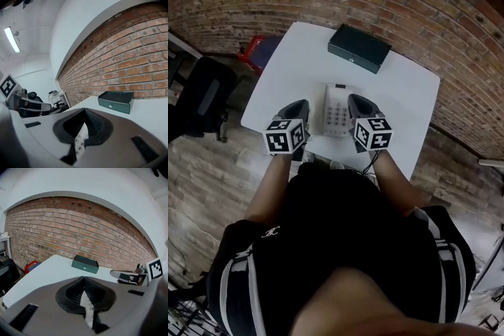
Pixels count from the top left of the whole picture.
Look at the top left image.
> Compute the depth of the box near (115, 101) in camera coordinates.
26.4 centimetres
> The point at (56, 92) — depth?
168.1 centimetres
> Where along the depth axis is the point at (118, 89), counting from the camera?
37.8 centimetres
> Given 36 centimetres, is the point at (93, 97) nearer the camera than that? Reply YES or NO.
NO
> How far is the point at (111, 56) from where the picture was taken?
35.3 centimetres
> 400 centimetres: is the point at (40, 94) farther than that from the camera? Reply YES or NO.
NO
